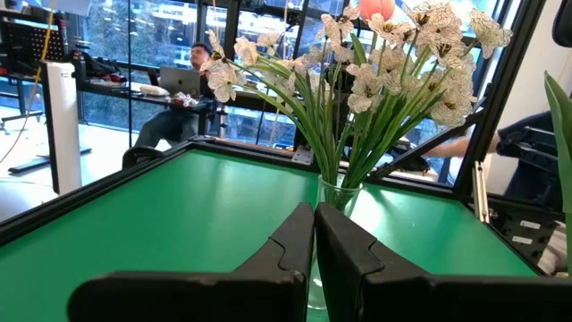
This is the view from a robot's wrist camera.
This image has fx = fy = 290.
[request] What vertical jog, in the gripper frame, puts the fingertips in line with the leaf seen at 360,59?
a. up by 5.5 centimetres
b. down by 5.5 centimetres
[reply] a. up by 5.5 centimetres
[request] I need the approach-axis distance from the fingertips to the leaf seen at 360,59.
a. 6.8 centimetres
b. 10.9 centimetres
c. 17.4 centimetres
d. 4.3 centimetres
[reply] c. 17.4 centimetres
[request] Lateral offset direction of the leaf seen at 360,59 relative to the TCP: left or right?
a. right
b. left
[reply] a. right
